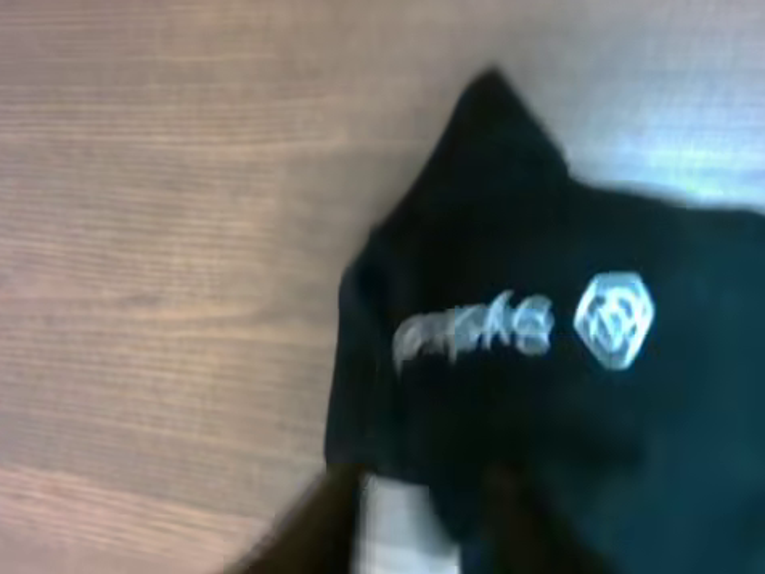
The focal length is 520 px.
Question: Viewed in portrait after an anticlockwise quarter-turn, does the white logo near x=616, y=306 lie toward the bottom or top?
Answer: top

Question: Should a centred tool travel towards or away from the left side of the frame to grab the white logo?
Answer: away from

